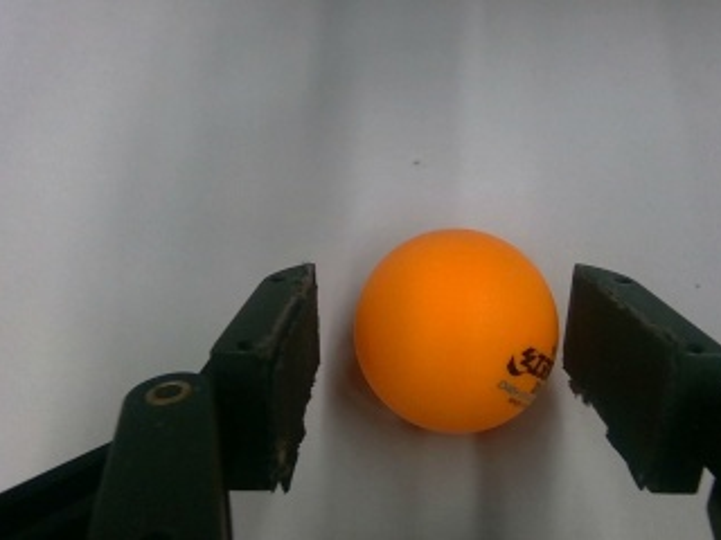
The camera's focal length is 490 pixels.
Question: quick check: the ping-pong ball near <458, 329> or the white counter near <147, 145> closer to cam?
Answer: the ping-pong ball

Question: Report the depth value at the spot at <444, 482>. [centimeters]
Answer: roughly 10.9 centimeters

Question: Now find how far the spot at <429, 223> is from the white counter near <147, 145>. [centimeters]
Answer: roughly 8.4 centimeters

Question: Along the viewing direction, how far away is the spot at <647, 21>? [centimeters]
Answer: roughly 14.0 centimeters

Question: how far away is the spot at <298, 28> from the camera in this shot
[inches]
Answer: roughly 6.0 inches

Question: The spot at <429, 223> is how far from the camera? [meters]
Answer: roughly 0.128 meters

